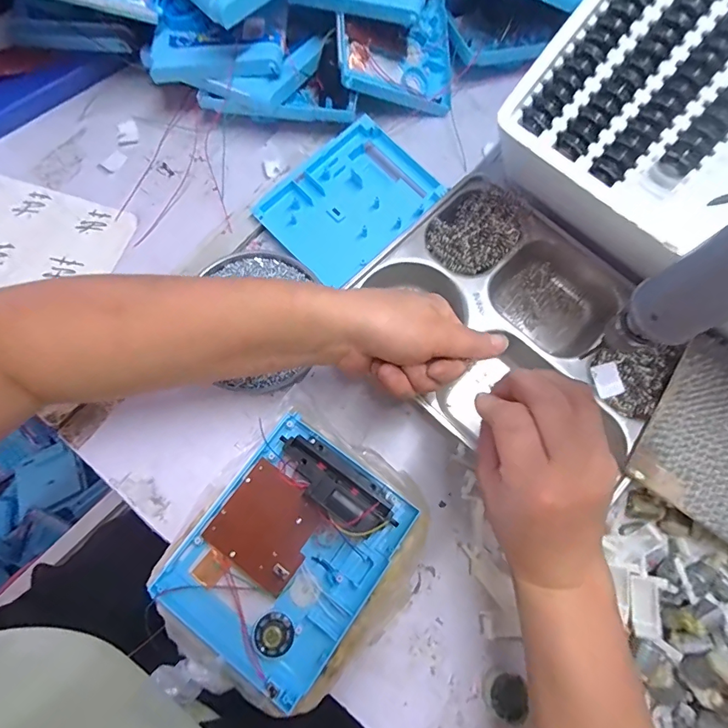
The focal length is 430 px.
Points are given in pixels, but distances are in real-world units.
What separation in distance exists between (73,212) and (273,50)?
261 millimetres

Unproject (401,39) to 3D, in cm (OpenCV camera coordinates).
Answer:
(4.0, -34.2, 45.6)

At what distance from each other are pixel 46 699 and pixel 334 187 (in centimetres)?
44.1

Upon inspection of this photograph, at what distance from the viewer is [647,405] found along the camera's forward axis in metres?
0.367

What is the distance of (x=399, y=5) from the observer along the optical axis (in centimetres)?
42.3

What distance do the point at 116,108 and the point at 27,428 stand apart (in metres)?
0.814

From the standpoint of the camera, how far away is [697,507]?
0.333m

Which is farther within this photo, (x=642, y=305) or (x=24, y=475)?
(x=24, y=475)

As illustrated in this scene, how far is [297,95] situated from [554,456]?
0.441m

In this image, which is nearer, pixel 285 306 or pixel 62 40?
pixel 285 306

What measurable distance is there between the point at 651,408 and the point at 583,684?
0.226 m

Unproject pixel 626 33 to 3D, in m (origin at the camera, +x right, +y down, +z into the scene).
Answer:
(0.187, -0.235, 0.308)

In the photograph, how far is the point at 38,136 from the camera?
47.6 cm

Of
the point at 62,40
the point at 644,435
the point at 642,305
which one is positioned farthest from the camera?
the point at 62,40

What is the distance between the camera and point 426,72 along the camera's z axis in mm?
481

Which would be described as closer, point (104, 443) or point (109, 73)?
point (104, 443)

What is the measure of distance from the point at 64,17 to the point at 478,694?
0.768m

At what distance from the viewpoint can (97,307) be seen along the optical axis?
26.1cm

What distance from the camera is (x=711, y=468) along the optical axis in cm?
34.3

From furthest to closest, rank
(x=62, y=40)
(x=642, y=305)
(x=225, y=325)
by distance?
1. (x=62, y=40)
2. (x=225, y=325)
3. (x=642, y=305)

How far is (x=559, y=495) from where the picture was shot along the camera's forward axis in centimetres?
21.6

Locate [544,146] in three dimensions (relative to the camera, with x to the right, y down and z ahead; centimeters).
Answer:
(13.7, -16.5, 32.7)

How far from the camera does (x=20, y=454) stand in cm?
96.3
